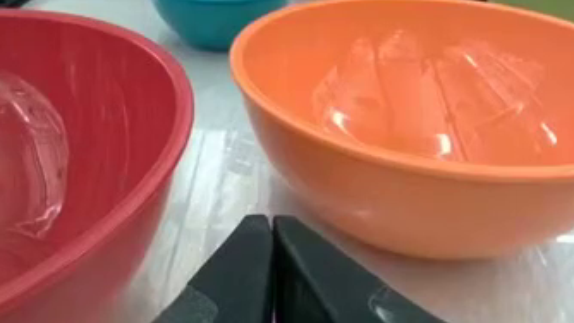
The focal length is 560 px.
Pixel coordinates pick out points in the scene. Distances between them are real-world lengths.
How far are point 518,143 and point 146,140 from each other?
21.5 cm

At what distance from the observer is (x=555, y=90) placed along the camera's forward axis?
33.1 centimetres

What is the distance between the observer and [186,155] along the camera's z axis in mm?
369

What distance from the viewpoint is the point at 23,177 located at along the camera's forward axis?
0.284 metres

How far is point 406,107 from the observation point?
37.4 centimetres

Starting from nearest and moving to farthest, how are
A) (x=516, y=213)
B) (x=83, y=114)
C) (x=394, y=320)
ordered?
(x=394, y=320), (x=516, y=213), (x=83, y=114)

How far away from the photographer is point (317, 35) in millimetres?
360

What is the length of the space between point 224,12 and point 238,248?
41.9 centimetres

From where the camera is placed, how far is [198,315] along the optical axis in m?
0.066

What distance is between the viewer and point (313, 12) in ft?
1.169

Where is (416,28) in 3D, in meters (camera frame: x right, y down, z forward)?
(0.085, -0.089, 0.382)

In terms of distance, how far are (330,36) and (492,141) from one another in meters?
0.118

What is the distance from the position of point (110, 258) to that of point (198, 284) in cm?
7.7

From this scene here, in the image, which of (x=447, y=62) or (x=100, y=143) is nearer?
(x=100, y=143)

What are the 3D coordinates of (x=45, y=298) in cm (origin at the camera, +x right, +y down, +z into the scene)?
(-5.6, 3.2, 12.4)

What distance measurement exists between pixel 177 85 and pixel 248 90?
0.045 metres

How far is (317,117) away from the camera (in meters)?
0.351

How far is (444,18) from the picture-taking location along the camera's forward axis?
14.85 inches

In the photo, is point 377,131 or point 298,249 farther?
point 377,131

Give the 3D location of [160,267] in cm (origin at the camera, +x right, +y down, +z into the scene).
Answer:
(-6.5, 5.4, 28.0)

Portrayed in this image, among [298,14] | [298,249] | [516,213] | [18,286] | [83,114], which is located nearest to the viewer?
[298,249]

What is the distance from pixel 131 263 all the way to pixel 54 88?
16.2 centimetres

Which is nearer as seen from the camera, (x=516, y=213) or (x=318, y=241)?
(x=318, y=241)
